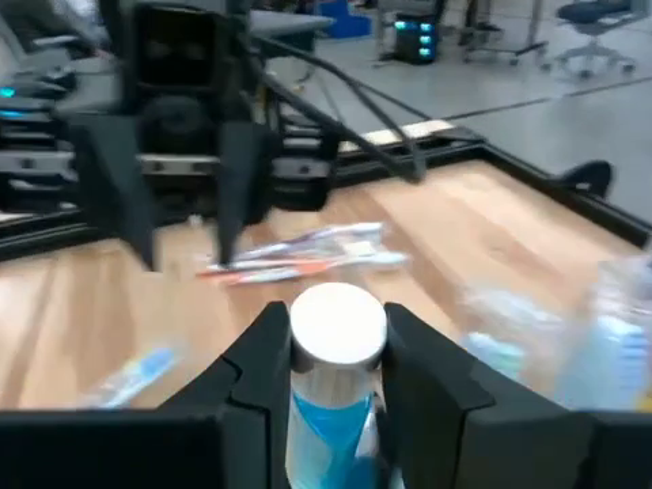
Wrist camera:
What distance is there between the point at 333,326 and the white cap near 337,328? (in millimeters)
1 mm
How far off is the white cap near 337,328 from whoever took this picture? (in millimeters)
100 mm
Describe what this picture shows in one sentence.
A black gripper holds a white-topped container with a blue label above a wooden table scattered with small packaged items, with another robot gripper and a workspace behind it.
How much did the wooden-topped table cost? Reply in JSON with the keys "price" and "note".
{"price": null, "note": "The cost of the table can't be told from the photo."}
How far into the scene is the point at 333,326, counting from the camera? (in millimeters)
101 mm
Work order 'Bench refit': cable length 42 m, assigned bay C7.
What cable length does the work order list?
42 m
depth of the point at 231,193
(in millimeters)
197 mm
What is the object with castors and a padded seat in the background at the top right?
It is an office swivel chair.
